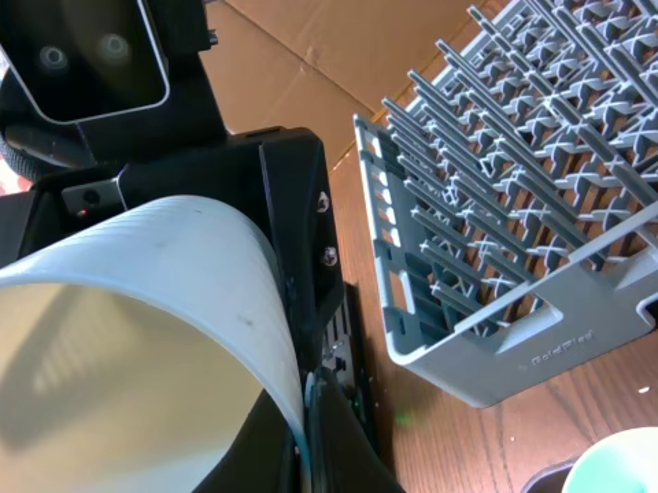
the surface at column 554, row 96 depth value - 42.9 centimetres.
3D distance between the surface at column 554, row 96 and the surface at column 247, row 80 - 56.9 centimetres.
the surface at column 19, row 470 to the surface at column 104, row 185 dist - 9.5 centimetres.
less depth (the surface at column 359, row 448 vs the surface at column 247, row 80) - The surface at column 359, row 448.
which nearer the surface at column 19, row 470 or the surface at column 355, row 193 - The surface at column 19, row 470.
